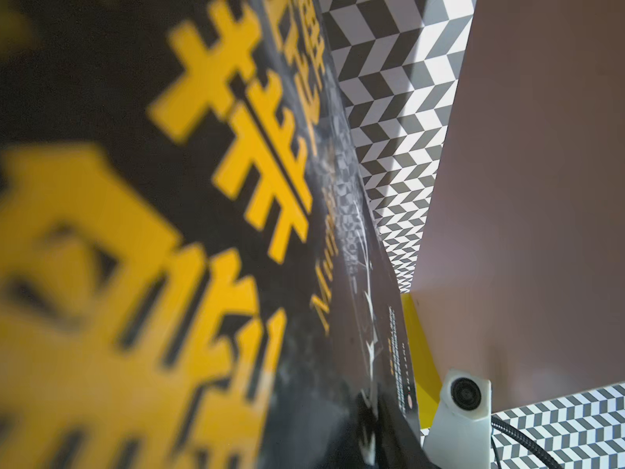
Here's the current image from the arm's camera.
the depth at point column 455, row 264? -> 284 mm.
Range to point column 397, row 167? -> 351 mm.
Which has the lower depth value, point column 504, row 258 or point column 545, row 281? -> Point column 545, row 281.
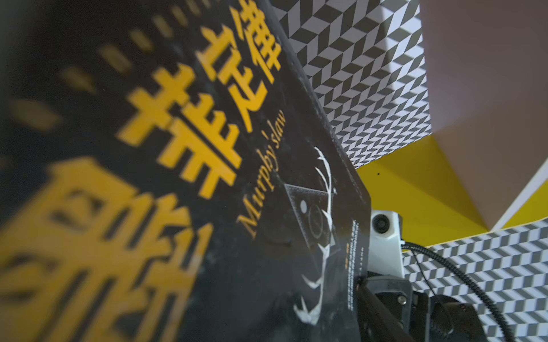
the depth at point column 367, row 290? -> 98 mm.
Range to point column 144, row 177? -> 46 mm.
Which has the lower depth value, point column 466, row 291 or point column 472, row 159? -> Point column 472, row 159.
